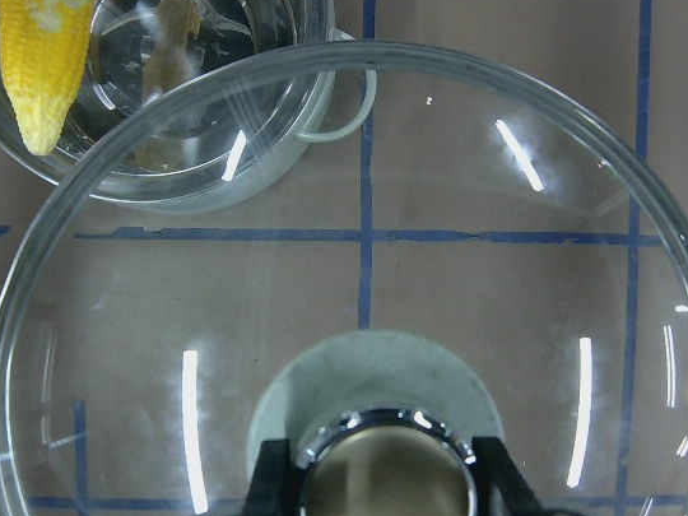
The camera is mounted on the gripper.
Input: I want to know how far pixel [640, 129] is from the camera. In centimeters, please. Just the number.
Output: 50.7
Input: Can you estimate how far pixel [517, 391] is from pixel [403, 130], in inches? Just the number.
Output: 9.7
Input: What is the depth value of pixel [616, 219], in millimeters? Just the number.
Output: 512
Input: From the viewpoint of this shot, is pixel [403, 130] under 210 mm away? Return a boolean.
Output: false
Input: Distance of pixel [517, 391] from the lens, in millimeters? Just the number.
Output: 518
